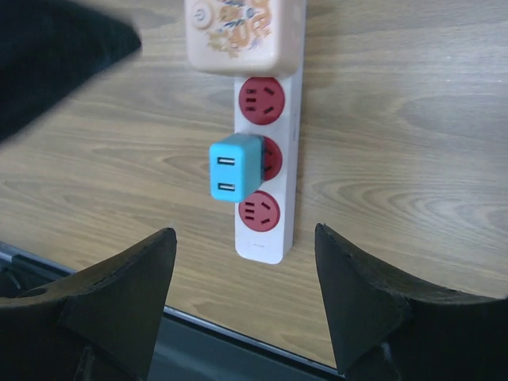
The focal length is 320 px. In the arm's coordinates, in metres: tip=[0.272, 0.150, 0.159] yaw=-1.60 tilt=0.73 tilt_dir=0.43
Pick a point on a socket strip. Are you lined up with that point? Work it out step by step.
Socket strip: pixel (267, 248)
Going straight down, the gripper lands at: (308, 180)
Offset right in the image: about -0.028 m
Offset up in the image: about -0.057 m
Image right, in the arm's axes = (cos(yaw), sin(yaw)) = (cos(-1.60), sin(-1.60)) = (-0.029, -1.000)
Image up, in the arm's axes = (-sin(yaw), cos(yaw)) = (1.000, -0.029)
Move = offset right * image right + offset up * image up = -0.028 * (-0.029, -1.000) + (-0.057) * (1.000, -0.029) = (-0.056, 0.030) m
Goal = tip + move = (0.272, 0.150) + (-0.056, 0.030) = (0.216, 0.180) m
Distance to move = sqrt((-0.056)^2 + 0.030^2) = 0.064 m
Lined up (within 0.02 m)? 0.064 >= 0.02, so no
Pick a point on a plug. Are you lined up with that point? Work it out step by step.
Plug: pixel (236, 155)
Going straight down, the gripper lands at: (308, 180)
Offset right in the image: about -0.029 m
Offset up in the image: about 0.030 m
Image right, in the arm's axes = (cos(yaw), sin(yaw)) = (cos(-1.60), sin(-1.60)) = (-0.029, -1.000)
Image up, in the arm's axes = (-sin(yaw), cos(yaw)) = (1.000, -0.029)
Move = offset right * image right + offset up * image up = -0.029 * (-0.029, -1.000) + 0.030 * (1.000, -0.029) = (0.031, 0.028) m
Goal = tip + move = (0.272, 0.150) + (0.031, 0.028) = (0.303, 0.178) m
Distance to move = sqrt(0.031^2 + 0.028^2) = 0.042 m
Lined up (within 0.02 m)? 0.042 >= 0.02, so no
